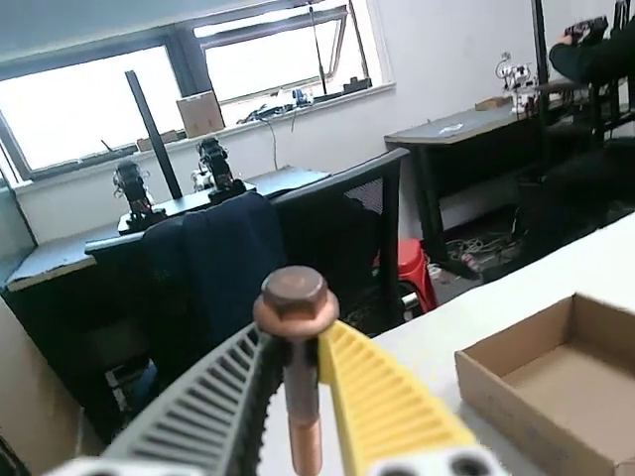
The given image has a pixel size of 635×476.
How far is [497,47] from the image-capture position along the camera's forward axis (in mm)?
2687

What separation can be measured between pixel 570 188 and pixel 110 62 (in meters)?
2.206

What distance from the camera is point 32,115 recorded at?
6.460 ft

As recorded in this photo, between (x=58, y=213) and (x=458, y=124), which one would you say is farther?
(x=458, y=124)

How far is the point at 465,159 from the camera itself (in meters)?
2.638

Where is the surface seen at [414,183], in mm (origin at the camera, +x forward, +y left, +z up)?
(2693, -578, 334)

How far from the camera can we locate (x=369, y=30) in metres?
2.427

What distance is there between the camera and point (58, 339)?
1.360 metres

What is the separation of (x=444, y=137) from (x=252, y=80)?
103.4 cm

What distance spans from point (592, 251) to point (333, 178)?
370 mm

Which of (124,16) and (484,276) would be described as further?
(484,276)

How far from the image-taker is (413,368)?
482mm

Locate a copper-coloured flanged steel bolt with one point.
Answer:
[299, 387]

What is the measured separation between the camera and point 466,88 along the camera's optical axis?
2717mm

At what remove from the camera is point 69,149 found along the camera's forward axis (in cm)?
205.3

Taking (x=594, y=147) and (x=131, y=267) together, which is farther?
(x=594, y=147)

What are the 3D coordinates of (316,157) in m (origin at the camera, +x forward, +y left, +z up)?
(2.507, 0.012, 0.462)

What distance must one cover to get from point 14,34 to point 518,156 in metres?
2.659
